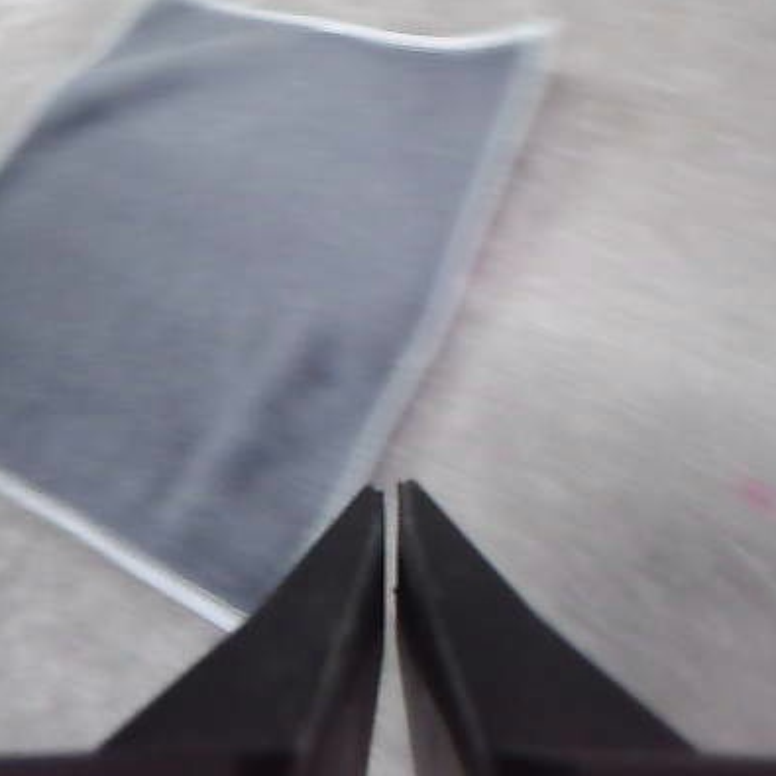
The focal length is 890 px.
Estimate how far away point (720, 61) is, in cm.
37.2
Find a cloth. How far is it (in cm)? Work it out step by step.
Location: (205, 274)
Endpoints: (16, 502), (411, 35)
Size in the image = √((411 − 16)² + (502 − 35)²) = 612 px
Real size ≈ 25.7 cm
Distance from the camera = focal length × real size ÷ size in the image = 890 × 25.7 ÷ 612 = 37.4 cm
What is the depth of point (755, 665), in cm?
25.0
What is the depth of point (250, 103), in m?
0.402
